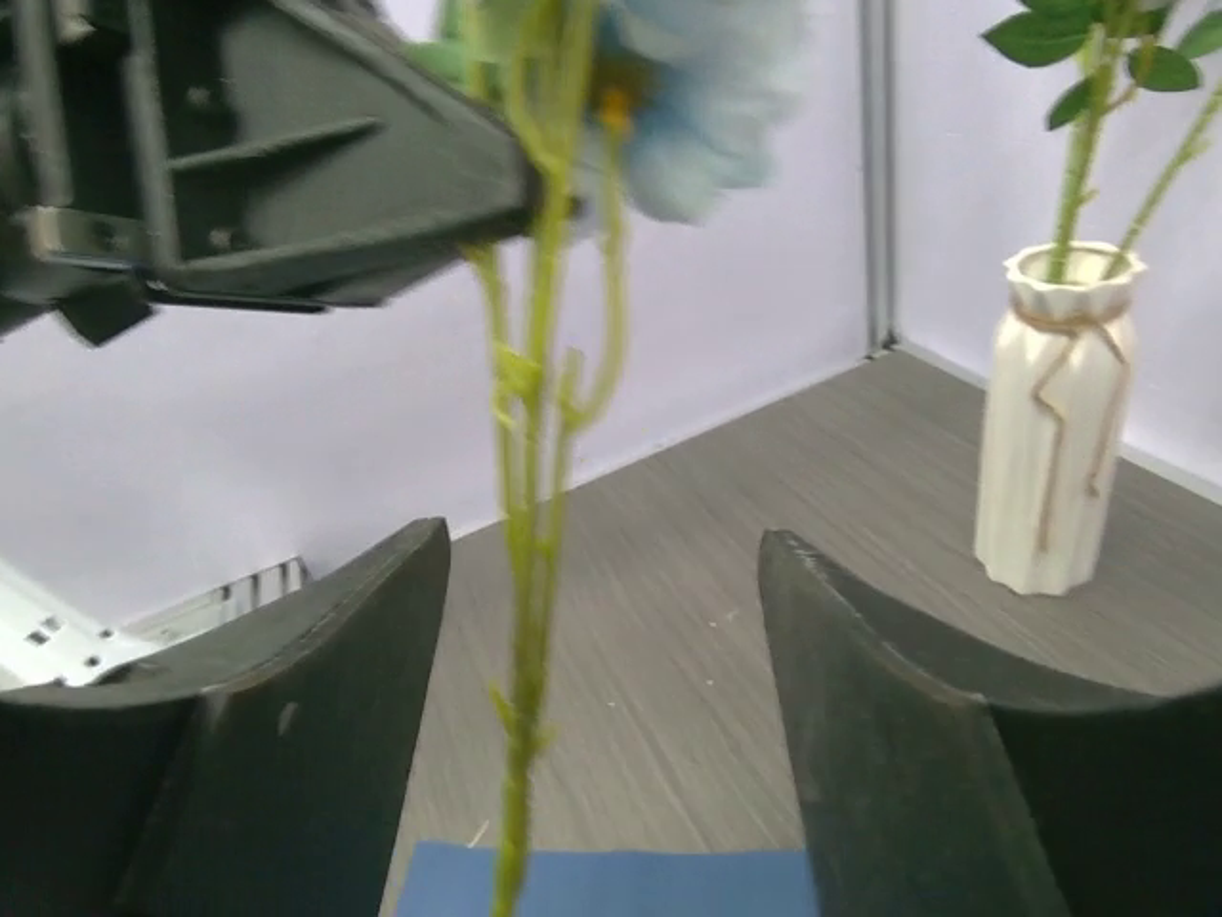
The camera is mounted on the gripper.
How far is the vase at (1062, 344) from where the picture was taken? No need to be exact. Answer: Around 0.43m.
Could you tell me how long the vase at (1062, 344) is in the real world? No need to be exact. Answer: Around 0.24m.
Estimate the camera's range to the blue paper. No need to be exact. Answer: Around 0.46m.
